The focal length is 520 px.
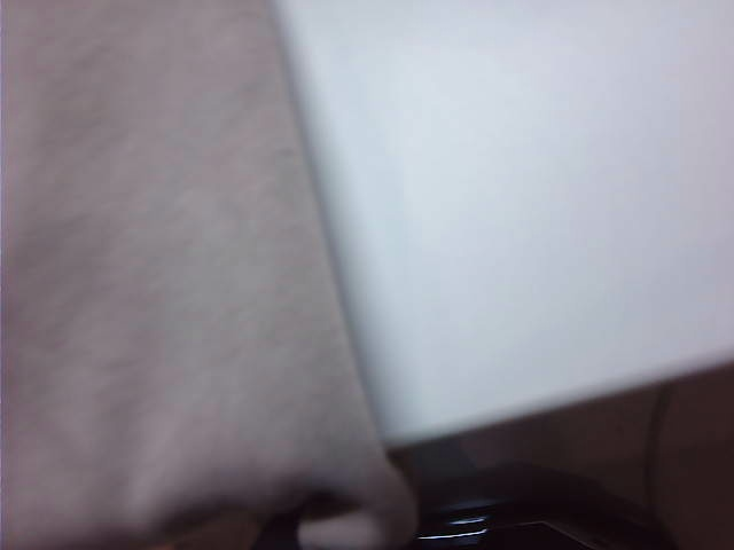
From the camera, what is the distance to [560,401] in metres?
0.06

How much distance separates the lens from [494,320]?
0.07 meters

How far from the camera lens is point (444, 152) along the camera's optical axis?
70 mm

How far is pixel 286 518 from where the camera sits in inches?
3.22

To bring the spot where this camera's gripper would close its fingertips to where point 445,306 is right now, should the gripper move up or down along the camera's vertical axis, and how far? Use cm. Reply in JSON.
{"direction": "up", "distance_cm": 3.3}

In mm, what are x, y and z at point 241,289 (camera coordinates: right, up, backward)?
(-22, -3, -85)

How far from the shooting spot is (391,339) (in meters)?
0.07

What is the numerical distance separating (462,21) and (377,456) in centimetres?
6.1

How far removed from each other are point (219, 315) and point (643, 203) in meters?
0.06

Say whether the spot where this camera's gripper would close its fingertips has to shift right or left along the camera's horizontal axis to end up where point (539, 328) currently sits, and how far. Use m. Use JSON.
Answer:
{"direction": "right", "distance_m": 0.029}

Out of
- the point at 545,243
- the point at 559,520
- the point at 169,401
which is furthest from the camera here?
the point at 559,520

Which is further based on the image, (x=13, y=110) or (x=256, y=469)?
(x=13, y=110)

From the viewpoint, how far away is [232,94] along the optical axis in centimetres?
8.8

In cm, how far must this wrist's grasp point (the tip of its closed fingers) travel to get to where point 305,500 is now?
1.3

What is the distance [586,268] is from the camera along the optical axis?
0.203 feet

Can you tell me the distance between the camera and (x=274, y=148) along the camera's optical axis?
0.08 m

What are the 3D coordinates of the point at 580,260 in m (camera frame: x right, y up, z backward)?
(0.025, 0.002, -0.062)

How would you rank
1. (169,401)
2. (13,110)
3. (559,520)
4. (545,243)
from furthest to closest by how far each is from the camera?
1. (559,520)
2. (13,110)
3. (169,401)
4. (545,243)

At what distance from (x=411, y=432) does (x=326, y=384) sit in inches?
0.57

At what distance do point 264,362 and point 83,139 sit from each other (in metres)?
0.06

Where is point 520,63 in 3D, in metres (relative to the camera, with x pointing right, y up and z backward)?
(0.018, 0.026, -0.065)

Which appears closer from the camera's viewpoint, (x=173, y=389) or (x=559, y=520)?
(x=173, y=389)

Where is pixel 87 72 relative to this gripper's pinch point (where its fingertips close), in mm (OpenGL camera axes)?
(-49, 78, -11)

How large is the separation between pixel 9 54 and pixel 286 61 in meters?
0.08

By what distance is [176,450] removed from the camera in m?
0.08

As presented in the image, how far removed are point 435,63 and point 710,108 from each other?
0.108 feet

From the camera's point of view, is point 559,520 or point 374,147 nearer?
point 374,147
